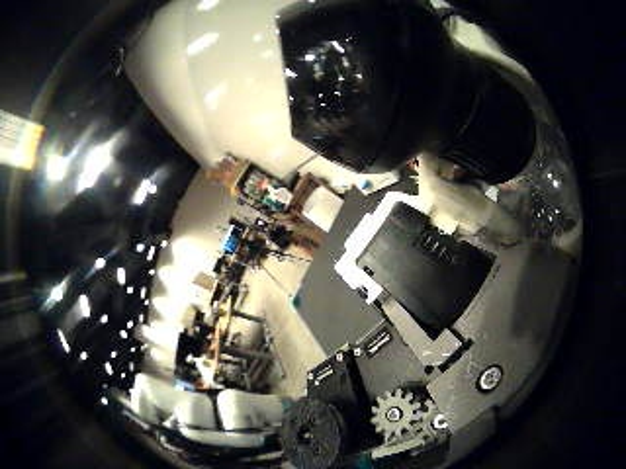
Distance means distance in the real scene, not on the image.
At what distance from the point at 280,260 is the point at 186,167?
14.815 feet

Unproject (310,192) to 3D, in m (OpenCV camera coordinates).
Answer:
(-0.019, -0.364, 1.369)

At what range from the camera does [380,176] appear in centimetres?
48.7

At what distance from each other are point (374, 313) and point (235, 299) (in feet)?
15.41

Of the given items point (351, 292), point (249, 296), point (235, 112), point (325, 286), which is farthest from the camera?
point (249, 296)

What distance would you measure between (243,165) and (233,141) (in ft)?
1.30

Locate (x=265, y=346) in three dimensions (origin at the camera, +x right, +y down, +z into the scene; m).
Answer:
(-0.744, 1.840, 1.888)

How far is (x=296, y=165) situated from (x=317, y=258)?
1221 mm

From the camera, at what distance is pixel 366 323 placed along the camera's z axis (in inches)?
13.07

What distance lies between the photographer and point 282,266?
293.2cm

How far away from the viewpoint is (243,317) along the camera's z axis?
208.7cm

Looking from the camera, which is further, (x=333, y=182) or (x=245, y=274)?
(x=245, y=274)

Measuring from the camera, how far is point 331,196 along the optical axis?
1.15 meters

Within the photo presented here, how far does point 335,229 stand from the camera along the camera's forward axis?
667 mm

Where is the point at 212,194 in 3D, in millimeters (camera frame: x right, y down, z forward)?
(-3626, -1329, 4645)

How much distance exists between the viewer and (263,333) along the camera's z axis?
7.136 feet

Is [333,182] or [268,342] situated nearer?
[333,182]

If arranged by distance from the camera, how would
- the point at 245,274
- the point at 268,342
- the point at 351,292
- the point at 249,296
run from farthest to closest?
1. the point at 245,274
2. the point at 249,296
3. the point at 268,342
4. the point at 351,292

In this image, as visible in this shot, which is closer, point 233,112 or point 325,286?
point 325,286

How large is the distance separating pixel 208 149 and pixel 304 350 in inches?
140.54

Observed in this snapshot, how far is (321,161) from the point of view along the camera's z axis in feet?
4.06

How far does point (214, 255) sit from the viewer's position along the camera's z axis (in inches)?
182.33

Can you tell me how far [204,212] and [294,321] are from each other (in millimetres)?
4916
